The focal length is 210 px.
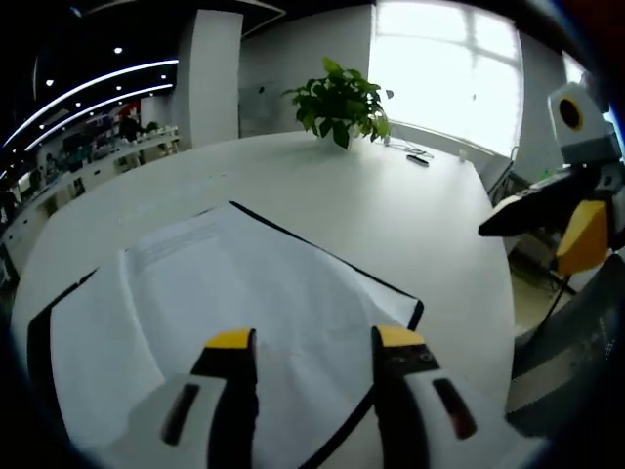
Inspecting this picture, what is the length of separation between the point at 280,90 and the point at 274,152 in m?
2.71

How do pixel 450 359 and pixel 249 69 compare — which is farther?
pixel 249 69

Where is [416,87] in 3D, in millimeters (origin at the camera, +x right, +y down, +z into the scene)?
(1099, -1584, 1598)

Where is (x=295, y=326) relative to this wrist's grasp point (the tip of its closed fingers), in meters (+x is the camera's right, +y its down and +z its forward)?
(-0.018, 0.009, 0.024)

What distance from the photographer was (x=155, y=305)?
0.442 ft

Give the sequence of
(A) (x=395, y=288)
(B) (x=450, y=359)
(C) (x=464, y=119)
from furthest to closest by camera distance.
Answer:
1. (C) (x=464, y=119)
2. (A) (x=395, y=288)
3. (B) (x=450, y=359)

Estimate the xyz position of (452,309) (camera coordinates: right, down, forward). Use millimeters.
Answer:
(139, 76, 164)

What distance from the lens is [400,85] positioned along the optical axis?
168.7cm

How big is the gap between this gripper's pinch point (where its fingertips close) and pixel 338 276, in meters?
0.07

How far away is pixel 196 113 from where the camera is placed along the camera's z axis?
6.339ft

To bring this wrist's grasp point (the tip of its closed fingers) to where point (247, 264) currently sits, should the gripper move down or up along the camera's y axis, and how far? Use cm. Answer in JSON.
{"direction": "up", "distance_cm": 2.9}

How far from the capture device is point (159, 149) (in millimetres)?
3266

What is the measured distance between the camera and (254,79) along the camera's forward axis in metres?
2.70

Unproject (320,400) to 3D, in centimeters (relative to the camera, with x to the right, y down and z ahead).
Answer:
(0.4, 10.0, 9.4)

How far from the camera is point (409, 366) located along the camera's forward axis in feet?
0.21

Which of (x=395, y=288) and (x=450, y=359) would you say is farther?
(x=395, y=288)

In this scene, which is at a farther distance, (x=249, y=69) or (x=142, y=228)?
(x=249, y=69)

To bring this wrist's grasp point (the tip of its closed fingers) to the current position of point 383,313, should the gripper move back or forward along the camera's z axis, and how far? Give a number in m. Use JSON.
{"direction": "forward", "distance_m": 0.026}

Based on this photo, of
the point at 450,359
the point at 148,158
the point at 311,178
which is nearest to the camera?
the point at 450,359

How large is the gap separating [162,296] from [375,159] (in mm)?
703

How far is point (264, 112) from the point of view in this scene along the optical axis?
2778mm

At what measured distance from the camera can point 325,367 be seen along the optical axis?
0.370ft

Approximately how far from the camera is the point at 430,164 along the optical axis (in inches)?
29.67

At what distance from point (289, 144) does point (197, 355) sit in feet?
2.80

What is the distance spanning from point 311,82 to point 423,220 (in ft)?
1.94

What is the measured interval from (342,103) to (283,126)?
8.364ft

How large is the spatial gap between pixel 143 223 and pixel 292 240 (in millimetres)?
272
